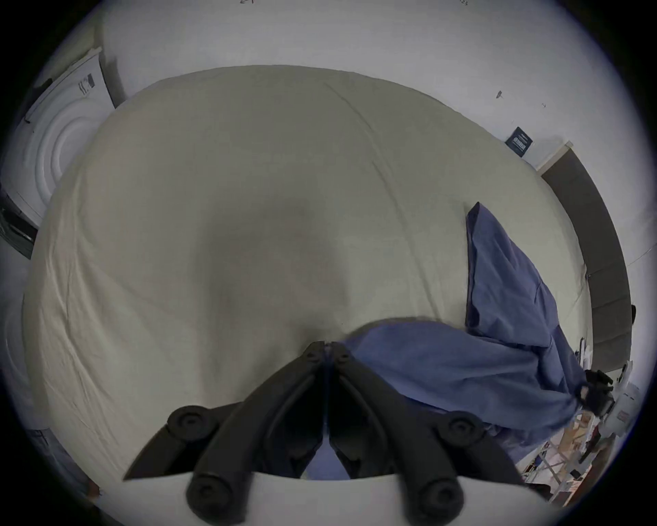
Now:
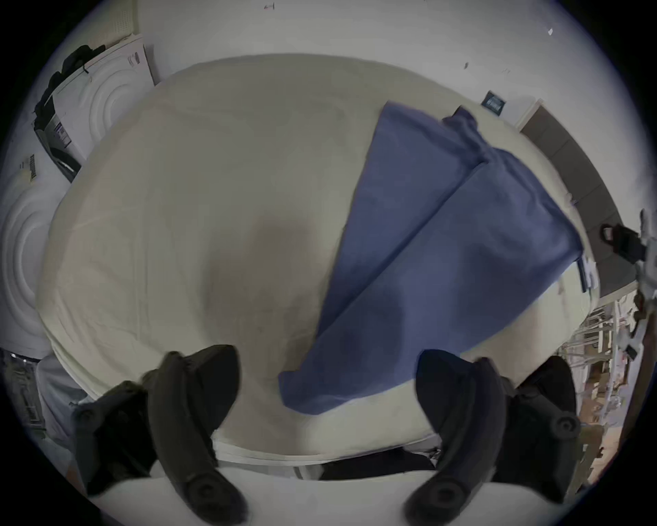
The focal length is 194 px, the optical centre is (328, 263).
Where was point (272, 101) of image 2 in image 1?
[164, 269]
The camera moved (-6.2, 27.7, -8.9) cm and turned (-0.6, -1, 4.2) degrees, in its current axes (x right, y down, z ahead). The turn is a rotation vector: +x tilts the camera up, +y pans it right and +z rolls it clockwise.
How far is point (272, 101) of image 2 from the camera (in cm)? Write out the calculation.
Same point in image 1: (164, 269)
Lens distortion: too large to triangulate
Estimated depth ~ 23.4 cm
